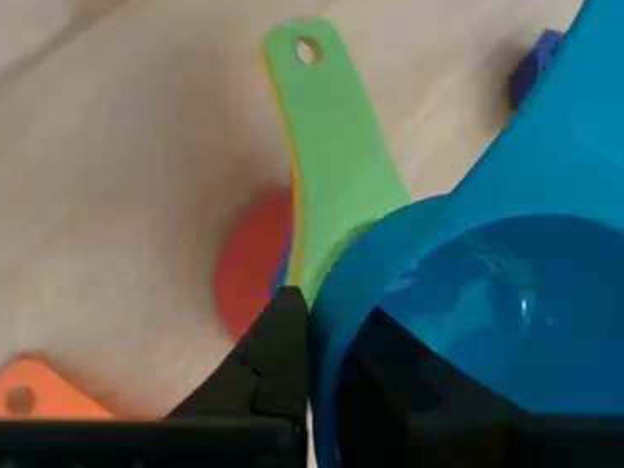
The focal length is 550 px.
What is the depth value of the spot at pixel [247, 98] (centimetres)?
21.8 cm
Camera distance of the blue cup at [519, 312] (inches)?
4.8 in
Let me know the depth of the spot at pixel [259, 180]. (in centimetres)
22.8 cm
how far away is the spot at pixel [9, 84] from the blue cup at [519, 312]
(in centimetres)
16.5 cm
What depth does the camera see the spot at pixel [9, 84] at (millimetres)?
167 mm
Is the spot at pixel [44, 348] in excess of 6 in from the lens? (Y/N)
Y
